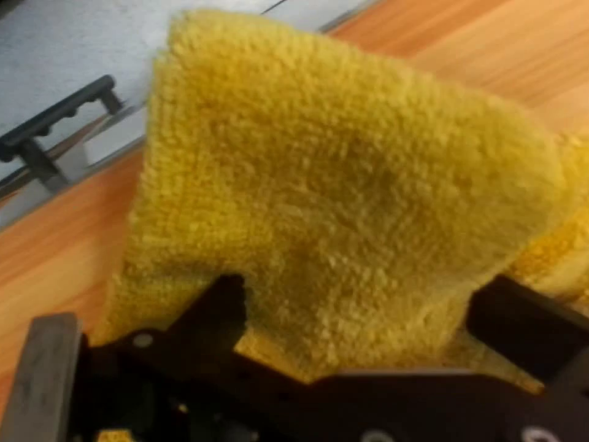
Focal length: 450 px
Looking at this photo, is the drawer handle near column 53, row 116 farther from the camera than the folded yellow towel near column 316, row 185? Return JSON. -> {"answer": true}
The surface at column 424, row 421 or the surface at column 41, row 63: which one is farther away from the camera? Return JSON. -> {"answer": "surface at column 41, row 63"}
For this image, determine the depth of the surface at column 130, row 58. I need it in centimetres. Round it. Return JSON. -> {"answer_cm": 71}
Depth reading at the surface at column 273, row 89? I need it in centimetres. Round it. Return JSON. -> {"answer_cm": 11}
